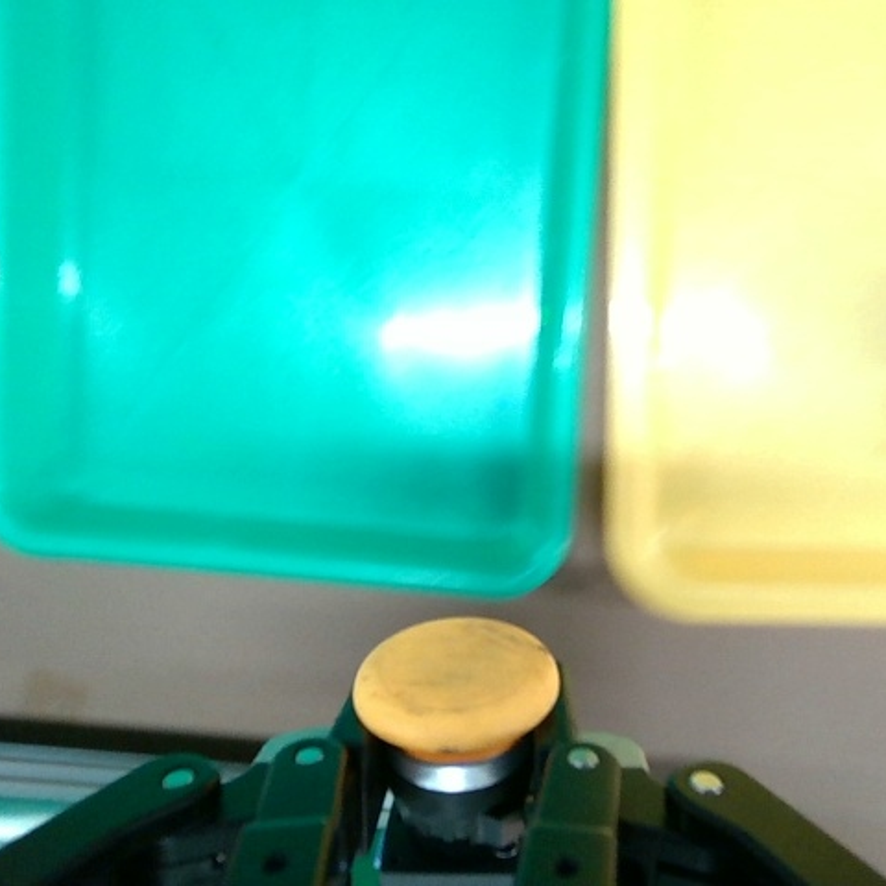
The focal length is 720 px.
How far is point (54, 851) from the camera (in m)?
0.094
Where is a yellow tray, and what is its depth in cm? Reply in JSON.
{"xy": [816, 152], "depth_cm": 29.8}
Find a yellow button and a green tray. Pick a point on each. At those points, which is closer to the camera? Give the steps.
Yellow button: at (451, 691), depth: about 12.5 cm
Green tray: at (287, 229), depth: about 31.0 cm
Depths: 12.5 < 31.0
Closer: yellow button
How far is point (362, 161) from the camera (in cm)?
30.6
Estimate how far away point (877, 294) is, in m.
0.301
